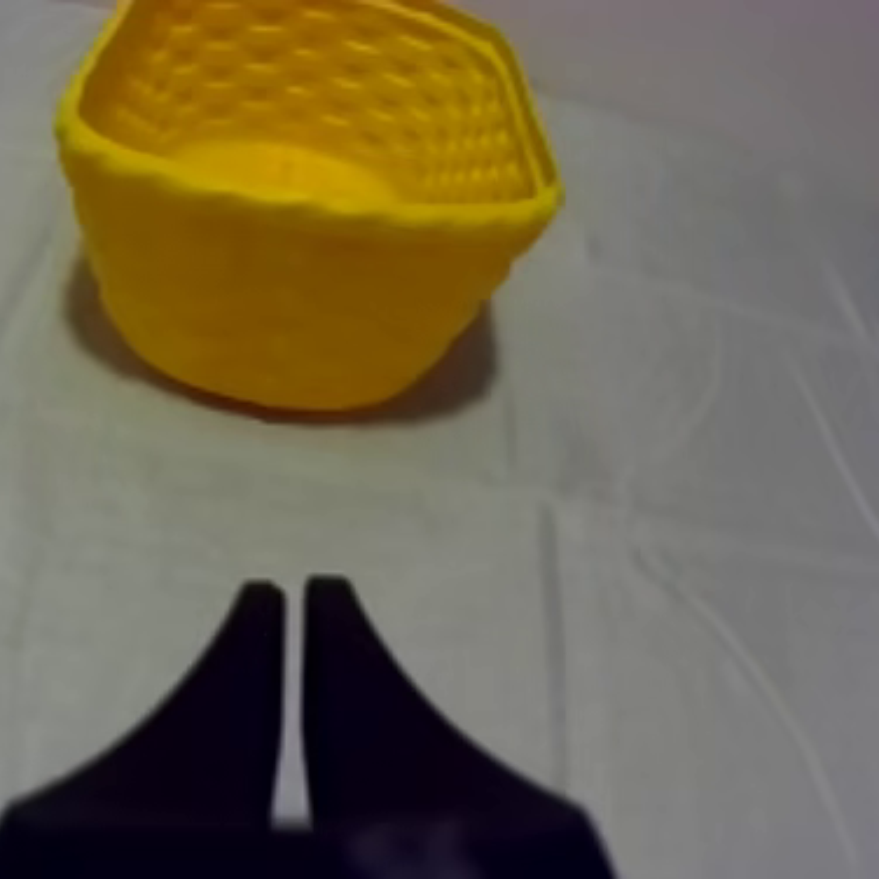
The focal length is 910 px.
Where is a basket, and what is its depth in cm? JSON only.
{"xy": [307, 150], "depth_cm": 44.3}
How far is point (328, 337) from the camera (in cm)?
30.3
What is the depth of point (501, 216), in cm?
27.3
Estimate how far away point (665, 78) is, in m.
0.559
